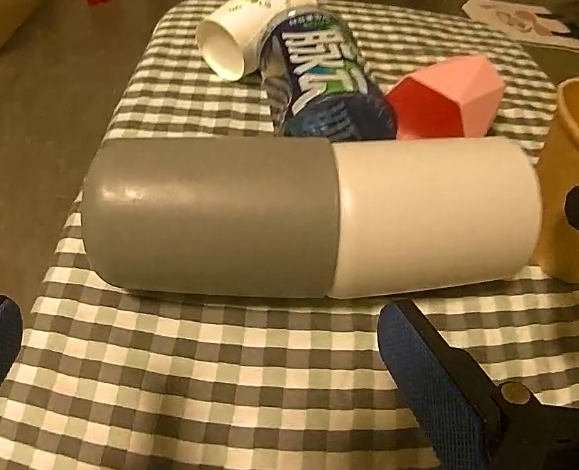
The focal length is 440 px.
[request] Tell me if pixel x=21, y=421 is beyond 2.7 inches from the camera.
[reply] Yes
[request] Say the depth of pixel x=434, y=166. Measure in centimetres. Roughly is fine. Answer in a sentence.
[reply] In this image, the depth of pixel x=434, y=166 is roughly 17 centimetres.
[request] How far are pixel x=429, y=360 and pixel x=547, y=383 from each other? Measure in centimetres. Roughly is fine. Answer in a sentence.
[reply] In the real scene, pixel x=429, y=360 and pixel x=547, y=383 are separated by 15 centimetres, point to point.
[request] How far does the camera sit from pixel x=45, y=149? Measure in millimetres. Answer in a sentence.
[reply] The range from the camera to pixel x=45, y=149 is 956 millimetres.
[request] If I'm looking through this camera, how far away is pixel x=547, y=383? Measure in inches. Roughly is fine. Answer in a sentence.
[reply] Looking through the camera, pixel x=547, y=383 is about 7 inches away.
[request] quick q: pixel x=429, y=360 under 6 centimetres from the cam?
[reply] No
